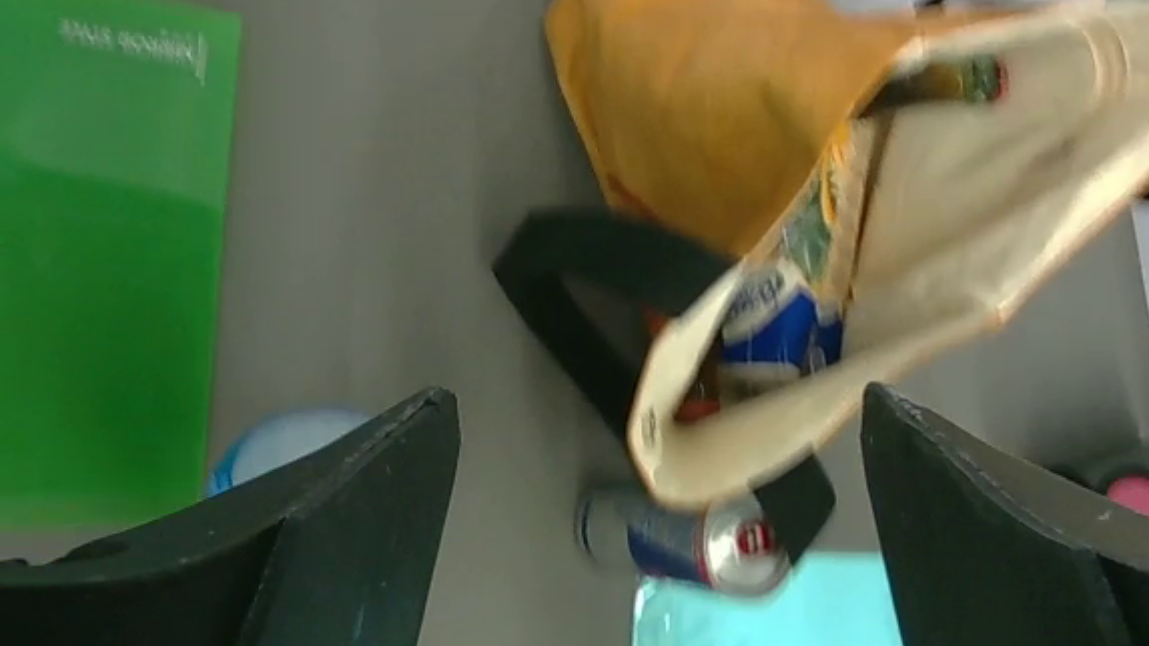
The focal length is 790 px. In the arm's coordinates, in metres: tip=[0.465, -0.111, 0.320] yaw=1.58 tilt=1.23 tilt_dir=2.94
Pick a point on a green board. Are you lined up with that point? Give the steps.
Green board: pixel (117, 81)
Going straight down, the gripper lands at: (369, 488)
Gap right in the picture ≈ -0.139 m
Gap up in the picture ≈ 0.182 m
Picture right, in the arm's axes = (cos(yaw), sin(yaw)) = (cos(1.58), sin(1.58)) = (-0.009, 1.000)
Picture up, in the arm's axes = (-sin(yaw), cos(yaw)) = (-1.000, -0.009)
Move = gap right × picture right + gap up × picture up = -0.139 × (-0.009, 1.000) + 0.182 × (-1.000, -0.009) = (-0.181, -0.141) m
Goal = tip + move = (0.465, -0.111) + (-0.181, -0.141) = (0.284, -0.252) m
Distance to move = √((-0.181)² + (-0.141)²) = 0.229 m
Lined up (within 0.02 m)? 0.229 ≥ 0.02, so no
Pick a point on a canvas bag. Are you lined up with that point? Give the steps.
Canvas bag: pixel (714, 81)
Going straight down, the gripper lands at: (369, 488)
Gap right in the picture ≈ 0.086 m
Gap up in the picture ≈ 0.156 m
Picture right, in the arm's axes = (cos(yaw), sin(yaw)) = (cos(1.58), sin(1.58)) = (-0.009, 1.000)
Picture up, in the arm's axes = (-sin(yaw), cos(yaw)) = (-1.000, -0.009)
Move = gap right × picture right + gap up × picture up = 0.086 × (-0.009, 1.000) + 0.156 × (-1.000, -0.009) = (-0.157, 0.085) m
Goal = tip + move = (0.465, -0.111) + (-0.157, 0.085) = (0.308, -0.026) m
Distance to move = √((-0.157)² + 0.085²) = 0.179 m
Lined up (within 0.02 m)? 0.179 ≥ 0.02, so no
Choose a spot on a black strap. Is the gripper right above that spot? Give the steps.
Black strap: pixel (648, 265)
Going straight down, the gripper lands at: (369, 488)
Gap right in the picture ≈ 0.062 m
Gap up in the picture ≈ 0.074 m
Picture right, in the arm's axes = (cos(yaw), sin(yaw)) = (cos(1.58), sin(1.58)) = (-0.009, 1.000)
Picture up, in the arm's axes = (-sin(yaw), cos(yaw)) = (-1.000, -0.009)
Move = gap right × picture right + gap up × picture up = 0.062 × (-0.009, 1.000) + 0.074 × (-1.000, -0.009) = (-0.075, 0.061) m
Goal = tip + move = (0.465, -0.111) + (-0.075, 0.061) = (0.390, -0.050) m
Distance to move = √((-0.075)² + 0.061²) = 0.097 m
Lined up (within 0.02 m)? 0.097 ≥ 0.02, so no
